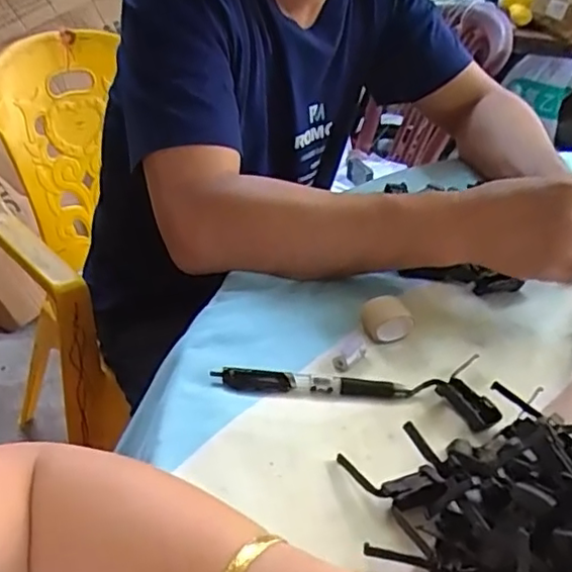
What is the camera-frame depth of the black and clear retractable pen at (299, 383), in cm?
45.1
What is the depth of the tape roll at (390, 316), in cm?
50.2
